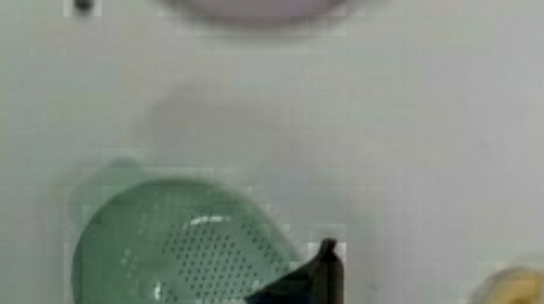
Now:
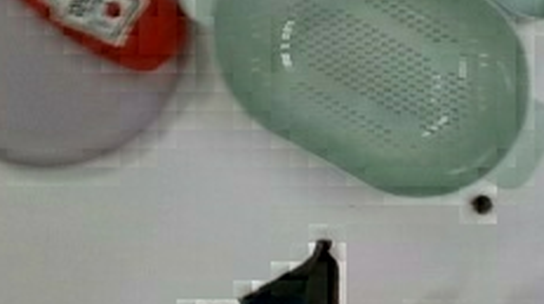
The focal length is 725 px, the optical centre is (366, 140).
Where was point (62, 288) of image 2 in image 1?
out of view
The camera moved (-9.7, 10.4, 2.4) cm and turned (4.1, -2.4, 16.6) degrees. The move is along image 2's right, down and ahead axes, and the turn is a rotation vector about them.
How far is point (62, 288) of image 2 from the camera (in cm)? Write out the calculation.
Same point in image 1: out of view, so can't triangulate
Depth: about 58.3 cm
